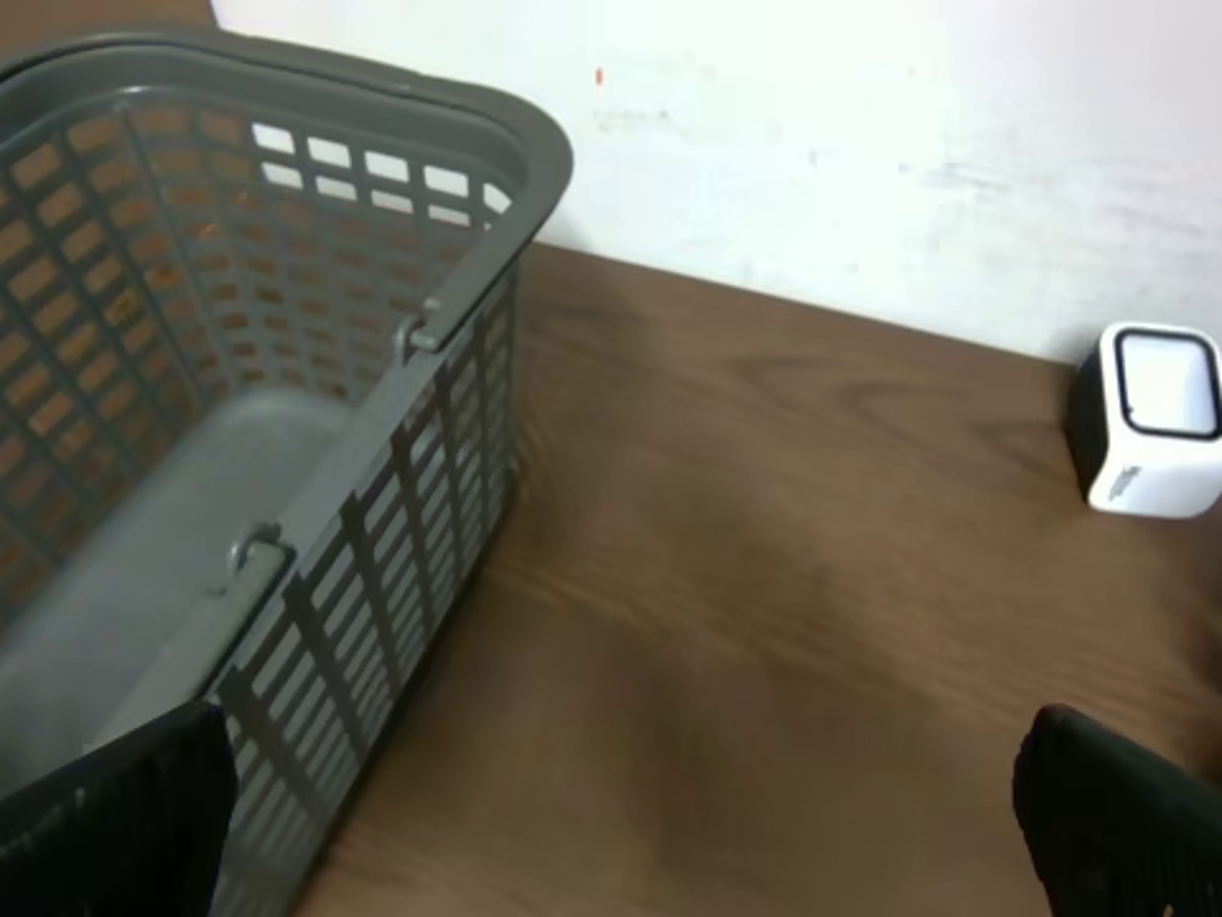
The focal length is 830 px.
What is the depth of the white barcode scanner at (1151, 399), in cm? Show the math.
Real size ≈ 13.8 cm
Opposite edges: (1151, 324), (1151, 515)
Size in the image = 515 - 324 = 191 px
Distance = focal length · real size / size in the image = 830 · 13.8 / 191 = 60.0 cm
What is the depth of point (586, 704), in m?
0.497
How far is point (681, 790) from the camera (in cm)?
46.7
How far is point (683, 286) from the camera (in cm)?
74.3
